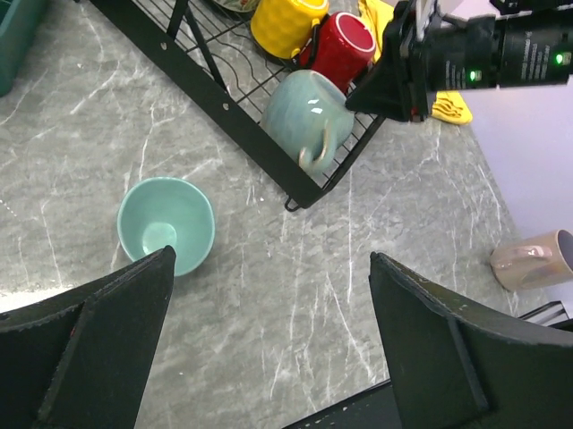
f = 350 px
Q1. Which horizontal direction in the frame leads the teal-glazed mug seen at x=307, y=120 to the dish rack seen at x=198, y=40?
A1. left

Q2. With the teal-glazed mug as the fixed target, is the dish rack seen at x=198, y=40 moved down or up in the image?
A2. down

